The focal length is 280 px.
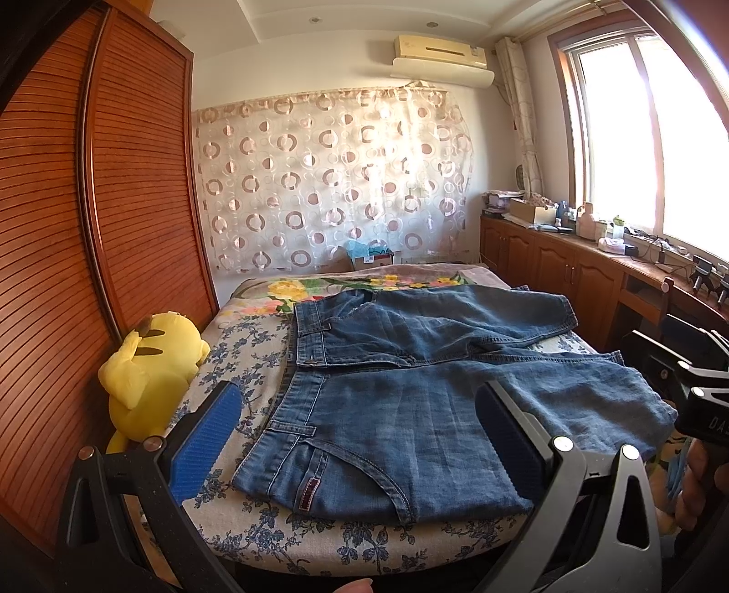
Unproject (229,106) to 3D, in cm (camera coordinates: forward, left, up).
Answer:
(157.4, 96.8, 152.3)

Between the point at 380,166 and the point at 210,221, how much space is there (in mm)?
1381

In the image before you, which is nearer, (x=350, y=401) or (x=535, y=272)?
(x=350, y=401)

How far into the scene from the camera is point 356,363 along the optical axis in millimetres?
377

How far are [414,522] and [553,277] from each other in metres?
1.73

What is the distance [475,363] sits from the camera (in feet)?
1.12

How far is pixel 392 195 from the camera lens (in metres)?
2.02

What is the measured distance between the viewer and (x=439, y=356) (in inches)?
15.05

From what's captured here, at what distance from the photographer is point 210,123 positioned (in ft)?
5.27

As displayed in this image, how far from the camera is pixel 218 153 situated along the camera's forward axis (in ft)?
5.64

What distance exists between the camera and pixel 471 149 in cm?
190.5

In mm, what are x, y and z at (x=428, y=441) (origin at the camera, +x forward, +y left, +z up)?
(258, -73, -138)

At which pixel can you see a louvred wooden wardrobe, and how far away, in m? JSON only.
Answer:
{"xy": [137, 192], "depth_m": 0.666}

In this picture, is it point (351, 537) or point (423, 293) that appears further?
point (423, 293)

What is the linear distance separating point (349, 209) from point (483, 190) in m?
1.15

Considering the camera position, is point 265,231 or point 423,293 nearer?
point 423,293

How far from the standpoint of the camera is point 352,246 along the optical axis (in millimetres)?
2130

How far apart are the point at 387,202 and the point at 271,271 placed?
1.06 m
